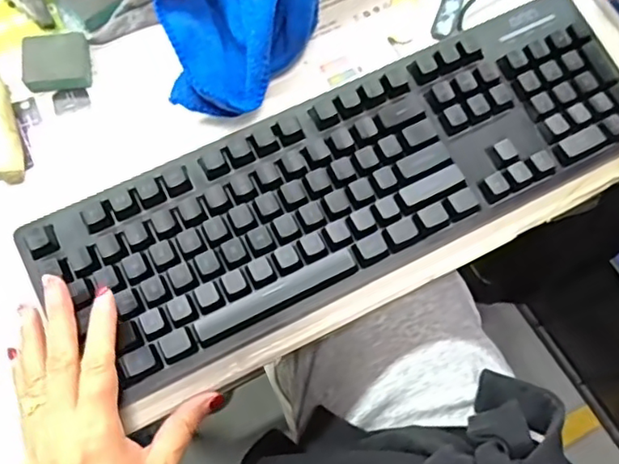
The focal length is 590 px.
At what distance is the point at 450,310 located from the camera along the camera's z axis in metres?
0.461

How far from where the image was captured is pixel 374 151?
408mm

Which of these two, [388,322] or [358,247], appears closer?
[358,247]

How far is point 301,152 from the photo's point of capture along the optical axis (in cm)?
40.2

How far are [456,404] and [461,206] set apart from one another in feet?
0.492

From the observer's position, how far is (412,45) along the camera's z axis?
47.1 cm

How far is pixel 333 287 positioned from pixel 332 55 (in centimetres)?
19.2

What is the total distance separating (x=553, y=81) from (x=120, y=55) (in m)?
0.328

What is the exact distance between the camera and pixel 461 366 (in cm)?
44.7

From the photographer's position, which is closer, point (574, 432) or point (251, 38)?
point (251, 38)

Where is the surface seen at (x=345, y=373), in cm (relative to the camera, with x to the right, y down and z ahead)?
(2.9, 11.1, 46.0)

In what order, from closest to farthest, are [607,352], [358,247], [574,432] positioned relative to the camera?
[358,247] → [607,352] → [574,432]

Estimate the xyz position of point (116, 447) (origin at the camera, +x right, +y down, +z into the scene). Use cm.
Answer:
(-10.8, 12.1, 32.8)

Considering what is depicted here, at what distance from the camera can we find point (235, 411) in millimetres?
1063

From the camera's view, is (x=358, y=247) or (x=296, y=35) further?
(x=296, y=35)

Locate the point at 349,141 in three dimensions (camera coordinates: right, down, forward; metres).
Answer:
(0.028, -0.062, 0.407)

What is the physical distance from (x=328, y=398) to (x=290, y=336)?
3.38 inches

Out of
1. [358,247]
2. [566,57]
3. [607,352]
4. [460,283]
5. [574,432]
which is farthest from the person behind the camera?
[574,432]

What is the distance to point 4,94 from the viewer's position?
44.2 cm

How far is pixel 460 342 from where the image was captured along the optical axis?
0.453 m

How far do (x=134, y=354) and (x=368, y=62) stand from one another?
282 millimetres

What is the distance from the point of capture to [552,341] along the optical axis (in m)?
1.079

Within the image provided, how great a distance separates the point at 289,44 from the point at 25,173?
21.8 centimetres
